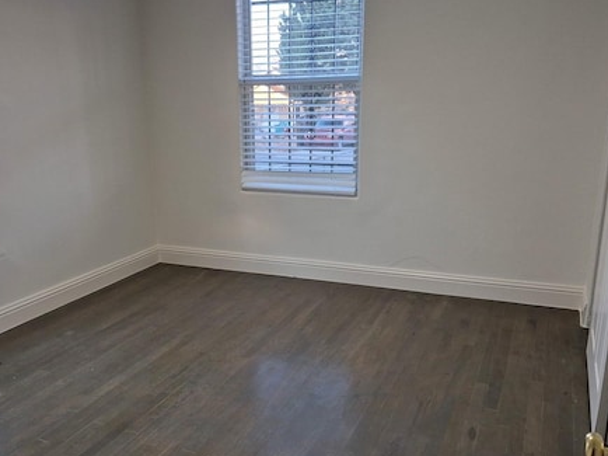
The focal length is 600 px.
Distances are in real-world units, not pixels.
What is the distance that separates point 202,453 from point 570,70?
3030mm

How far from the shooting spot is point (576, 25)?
3648 millimetres

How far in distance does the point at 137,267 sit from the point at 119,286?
0.37 m

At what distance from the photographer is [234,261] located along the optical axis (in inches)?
187

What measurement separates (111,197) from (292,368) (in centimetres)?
211

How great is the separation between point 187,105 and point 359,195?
151 cm

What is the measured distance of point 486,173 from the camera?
157 inches

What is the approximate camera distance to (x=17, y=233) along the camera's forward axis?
140 inches

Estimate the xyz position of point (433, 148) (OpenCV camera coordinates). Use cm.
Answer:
(85, -53, 406)

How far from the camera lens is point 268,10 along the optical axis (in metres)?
4.30

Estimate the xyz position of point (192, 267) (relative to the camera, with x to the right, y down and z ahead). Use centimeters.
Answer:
(-92, 32, 486)

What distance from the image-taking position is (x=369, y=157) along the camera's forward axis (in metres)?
4.22

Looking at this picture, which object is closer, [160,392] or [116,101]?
[160,392]

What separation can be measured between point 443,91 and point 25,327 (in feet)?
9.95

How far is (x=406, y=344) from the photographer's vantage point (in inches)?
133

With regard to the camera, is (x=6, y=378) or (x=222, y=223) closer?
(x=6, y=378)

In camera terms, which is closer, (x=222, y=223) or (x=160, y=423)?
(x=160, y=423)

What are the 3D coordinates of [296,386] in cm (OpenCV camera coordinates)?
(-4, 77, 288)

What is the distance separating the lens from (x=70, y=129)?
3926mm

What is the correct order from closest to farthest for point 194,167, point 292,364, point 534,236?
point 292,364, point 534,236, point 194,167

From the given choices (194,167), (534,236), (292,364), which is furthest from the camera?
(194,167)

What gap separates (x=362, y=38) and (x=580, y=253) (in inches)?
77.8

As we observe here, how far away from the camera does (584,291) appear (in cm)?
383
